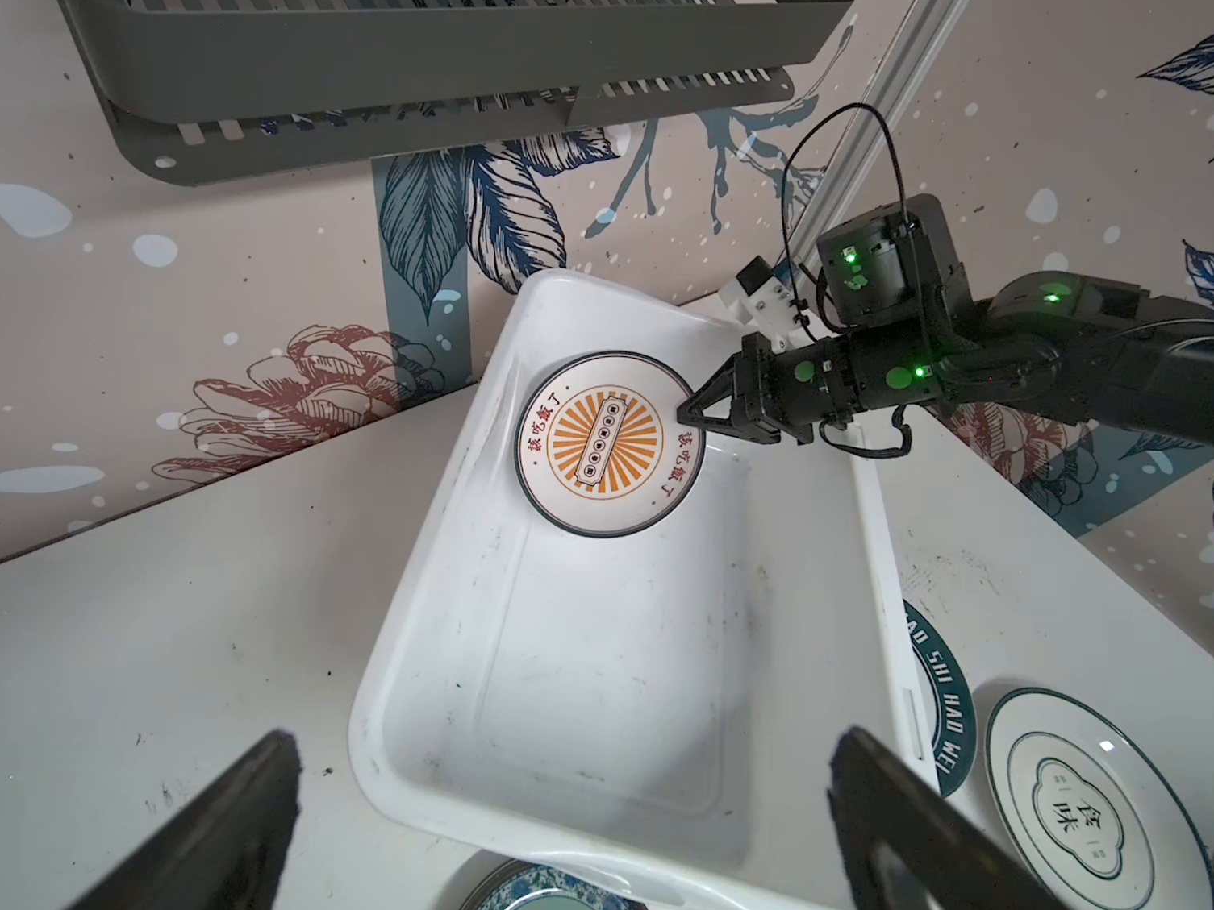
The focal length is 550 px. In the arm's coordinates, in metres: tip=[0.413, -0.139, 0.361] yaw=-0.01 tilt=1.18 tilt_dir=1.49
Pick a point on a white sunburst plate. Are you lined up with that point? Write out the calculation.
White sunburst plate: pixel (601, 445)
Spot straight below the gripper: (474, 894)
Error right in the image ≈ 0.090 m
Error up in the image ≈ 0.315 m
Image right, in the arm's axes = (cos(yaw), sin(yaw)) = (cos(-0.01), sin(-0.01)) = (1.000, -0.010)
Image up, in the arm's axes = (-sin(yaw), cos(yaw)) = (0.010, 1.000)
Move = error right × image right + error up × image up = 0.090 × (1.000, -0.010) + 0.315 × (0.010, 1.000) = (0.093, 0.314) m
Goal = tip + move = (0.413, -0.139) + (0.093, 0.314) = (0.506, 0.175) m
Length of the move = √(0.093² + 0.314²) = 0.327 m
Lined up (within 0.02 m)? 0.327 ≥ 0.02, so no
